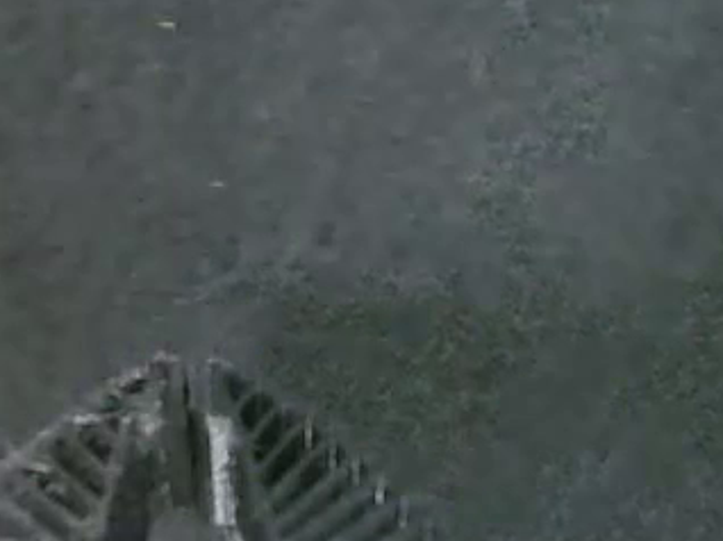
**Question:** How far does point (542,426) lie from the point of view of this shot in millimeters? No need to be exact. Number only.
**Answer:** 149

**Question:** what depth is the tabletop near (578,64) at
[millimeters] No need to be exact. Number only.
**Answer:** 144

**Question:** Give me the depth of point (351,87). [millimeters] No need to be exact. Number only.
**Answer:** 140

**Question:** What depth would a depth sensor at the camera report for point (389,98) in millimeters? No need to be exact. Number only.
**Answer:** 141

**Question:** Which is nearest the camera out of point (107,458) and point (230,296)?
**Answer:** point (107,458)

